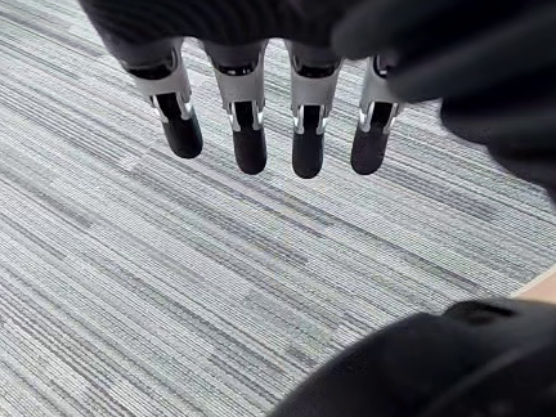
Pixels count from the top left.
please estimate depth for point (322, 129)
In inches, please. 6.0 inches
I need the actual distance from point (223, 44) to point (64, 354), not the on-screen one. In inches, please. 26.3 inches
distance from point (394, 318) to point (322, 129) in inches? 18.4 inches
What's the camera depth reading for point (394, 318) in inches? 21.7 inches
how far apart point (309, 137) and point (59, 95)
In inches, please. 34.7 inches
Could you check which is nearer to the camera, point (61, 412) or point (59, 95)? point (61, 412)
